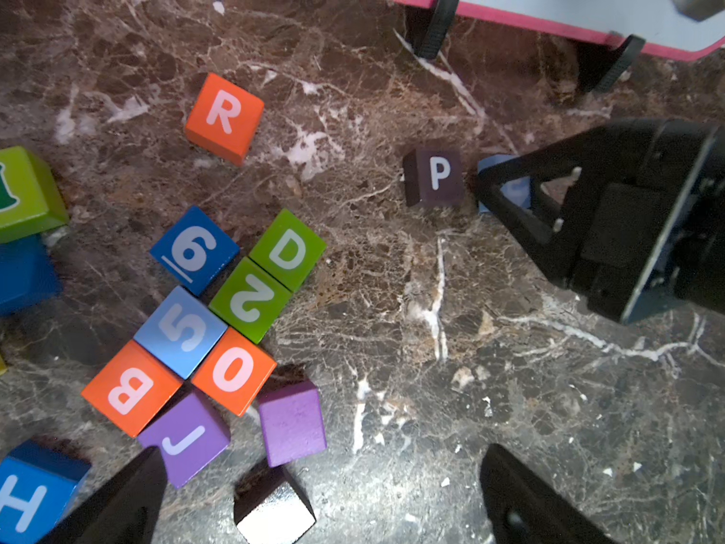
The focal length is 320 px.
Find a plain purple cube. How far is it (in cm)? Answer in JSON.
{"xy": [293, 424], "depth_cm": 16.1}
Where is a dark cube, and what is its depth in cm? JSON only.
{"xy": [273, 516], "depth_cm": 15.6}
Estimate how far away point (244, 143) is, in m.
0.161
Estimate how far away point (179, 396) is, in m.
0.161
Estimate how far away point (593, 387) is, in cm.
23.1
